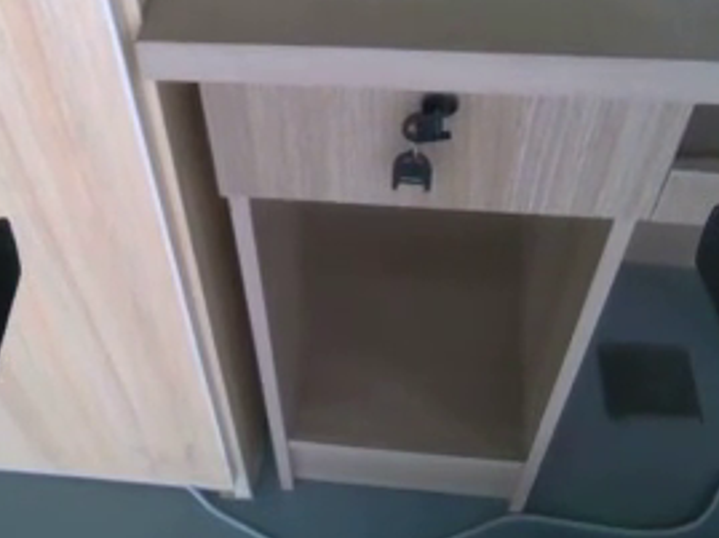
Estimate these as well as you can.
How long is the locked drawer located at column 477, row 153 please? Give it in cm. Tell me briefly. 30 centimeters, roughly.
